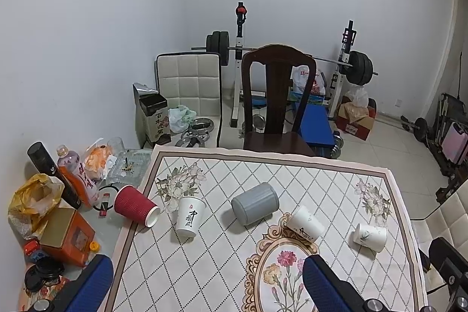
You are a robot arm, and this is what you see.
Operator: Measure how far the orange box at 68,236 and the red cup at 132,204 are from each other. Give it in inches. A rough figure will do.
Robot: The Euclidean distance from the orange box at 68,236 to the red cup at 132,204 measures 7 inches.
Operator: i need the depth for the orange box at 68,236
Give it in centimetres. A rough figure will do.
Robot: The orange box at 68,236 has a depth from the camera of 48 centimetres.
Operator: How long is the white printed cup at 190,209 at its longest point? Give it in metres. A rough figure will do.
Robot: In the real world, the longest dimension of the white printed cup at 190,209 is about 0.10 metres.
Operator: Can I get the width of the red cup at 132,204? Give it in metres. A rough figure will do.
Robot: A grasp on the red cup at 132,204 requires a jaw opening of about 0.07 metres.
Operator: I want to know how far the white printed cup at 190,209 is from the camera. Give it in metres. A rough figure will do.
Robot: Along the camera's viewing axis, the white printed cup at 190,209 is 0.57 metres out.
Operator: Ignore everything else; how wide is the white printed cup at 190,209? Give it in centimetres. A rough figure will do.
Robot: The white printed cup at 190,209 has a width of 6 centimetres.
